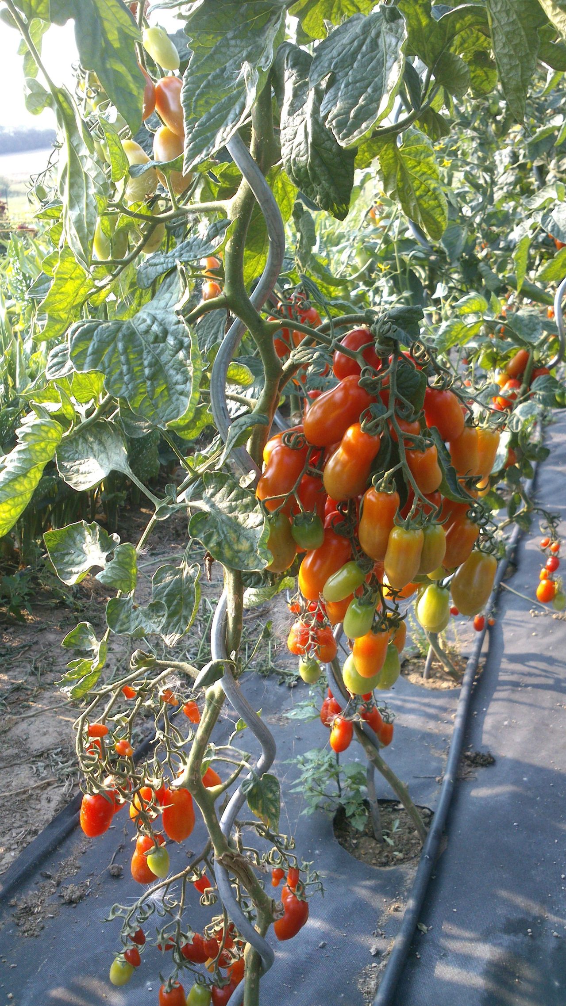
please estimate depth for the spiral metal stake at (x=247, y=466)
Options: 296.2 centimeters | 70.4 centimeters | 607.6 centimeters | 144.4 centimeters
70.4 centimeters
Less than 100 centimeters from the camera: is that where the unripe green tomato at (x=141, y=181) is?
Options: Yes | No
Yes
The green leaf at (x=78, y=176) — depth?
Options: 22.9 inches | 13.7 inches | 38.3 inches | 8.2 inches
22.9 inches
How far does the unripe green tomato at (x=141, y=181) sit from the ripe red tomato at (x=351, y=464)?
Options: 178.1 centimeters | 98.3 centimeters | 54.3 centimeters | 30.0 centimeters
30.0 centimeters
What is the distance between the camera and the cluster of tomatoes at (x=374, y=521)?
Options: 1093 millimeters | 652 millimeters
652 millimeters
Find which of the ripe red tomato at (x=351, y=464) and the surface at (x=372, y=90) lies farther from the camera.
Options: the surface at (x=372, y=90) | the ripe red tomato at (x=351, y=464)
the ripe red tomato at (x=351, y=464)
